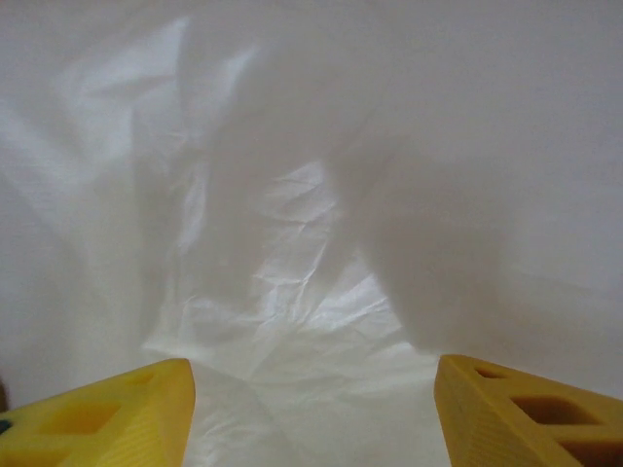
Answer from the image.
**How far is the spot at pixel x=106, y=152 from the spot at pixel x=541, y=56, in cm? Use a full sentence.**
As the crow flies, the spot at pixel x=106, y=152 to the spot at pixel x=541, y=56 is 10.3 cm.

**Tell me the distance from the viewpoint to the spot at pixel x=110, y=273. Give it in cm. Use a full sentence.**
From the viewpoint of this photo, the spot at pixel x=110, y=273 is 10.4 cm away.

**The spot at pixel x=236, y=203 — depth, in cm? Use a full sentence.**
From the look of it, the spot at pixel x=236, y=203 is 9.4 cm from the camera.

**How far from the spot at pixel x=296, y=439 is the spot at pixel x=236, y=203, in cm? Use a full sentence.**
The distance separating the spot at pixel x=236, y=203 and the spot at pixel x=296, y=439 is roughly 6.7 cm.

